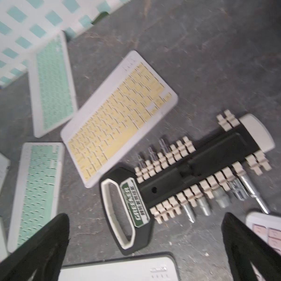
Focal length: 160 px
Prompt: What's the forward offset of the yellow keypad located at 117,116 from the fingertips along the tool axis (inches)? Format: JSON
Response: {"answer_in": 9.5}

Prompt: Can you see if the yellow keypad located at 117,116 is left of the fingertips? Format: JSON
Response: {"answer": true}

